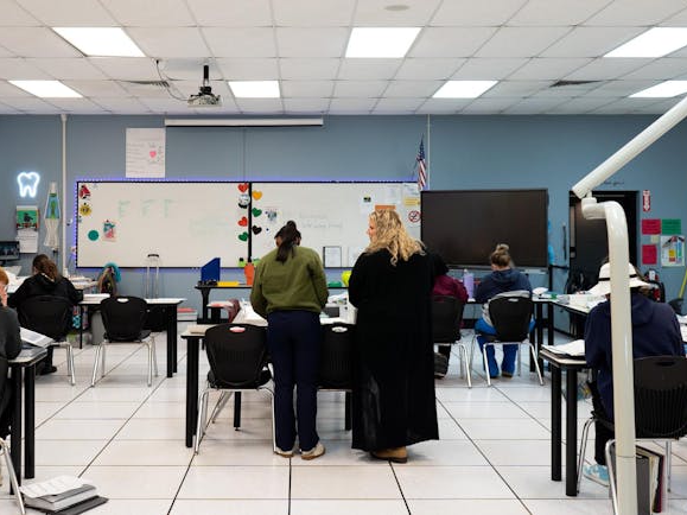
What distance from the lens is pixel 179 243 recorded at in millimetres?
9616

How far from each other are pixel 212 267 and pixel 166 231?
6.81ft

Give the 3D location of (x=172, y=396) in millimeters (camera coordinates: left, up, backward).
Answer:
(1394, -1138, -5680)

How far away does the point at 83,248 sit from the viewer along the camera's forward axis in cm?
951

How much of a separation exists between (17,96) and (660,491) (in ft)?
25.8

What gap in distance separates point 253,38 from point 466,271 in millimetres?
4476

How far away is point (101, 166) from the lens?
9520mm

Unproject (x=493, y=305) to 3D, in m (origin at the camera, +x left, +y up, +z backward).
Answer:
(-1.30, -0.42, -6.26)

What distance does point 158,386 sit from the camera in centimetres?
607

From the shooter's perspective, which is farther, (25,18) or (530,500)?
(25,18)

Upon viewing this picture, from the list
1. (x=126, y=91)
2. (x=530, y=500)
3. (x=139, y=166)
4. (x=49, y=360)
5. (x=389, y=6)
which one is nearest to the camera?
(x=530, y=500)

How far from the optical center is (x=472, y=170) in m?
9.83

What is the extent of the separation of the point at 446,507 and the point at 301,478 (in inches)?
32.4

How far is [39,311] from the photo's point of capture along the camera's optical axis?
19.6 feet

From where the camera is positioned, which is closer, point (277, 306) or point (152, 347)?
point (277, 306)

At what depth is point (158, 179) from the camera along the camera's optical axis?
9.56 m

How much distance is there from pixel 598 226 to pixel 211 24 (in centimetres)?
616

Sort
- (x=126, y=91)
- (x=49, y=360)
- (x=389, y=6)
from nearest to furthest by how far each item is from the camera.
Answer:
(x=389, y=6) → (x=49, y=360) → (x=126, y=91)

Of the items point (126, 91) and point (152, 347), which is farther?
point (126, 91)

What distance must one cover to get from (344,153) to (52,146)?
4.02 m

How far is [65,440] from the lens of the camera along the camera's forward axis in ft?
14.6

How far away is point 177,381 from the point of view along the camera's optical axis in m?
6.32

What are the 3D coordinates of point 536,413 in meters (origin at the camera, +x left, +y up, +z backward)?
(-1.44, -1.17, -5.36)
